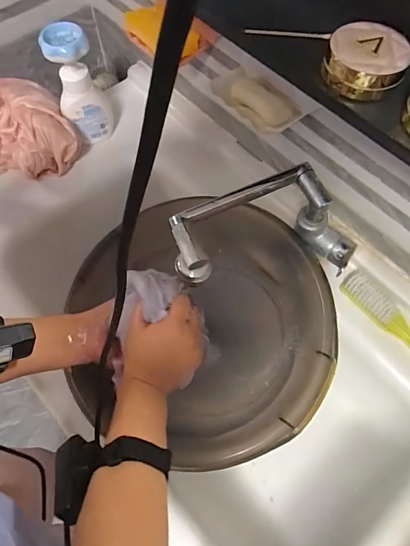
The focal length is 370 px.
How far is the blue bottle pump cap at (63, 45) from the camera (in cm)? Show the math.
Opposite edges: (38, 42), (88, 42)
Physical span ~ 7.6 cm
Span in the image = 88 - 38 = 50 px
Distance = focal length * physical span / span in the image = 370 * 7.6 / 50 = 56.2 cm
